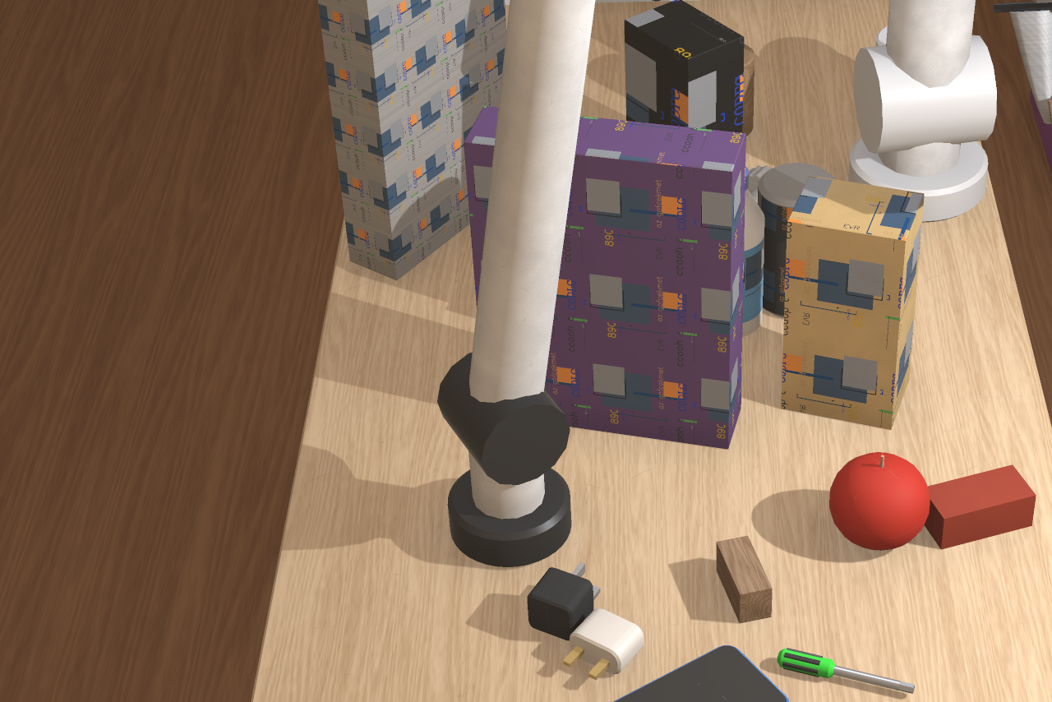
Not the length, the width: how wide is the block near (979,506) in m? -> approximately 0.05 m
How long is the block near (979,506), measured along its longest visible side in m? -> approximately 0.08 m
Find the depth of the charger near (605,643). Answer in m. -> approximately 1.47 m
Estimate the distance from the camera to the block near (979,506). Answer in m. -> approximately 1.56 m
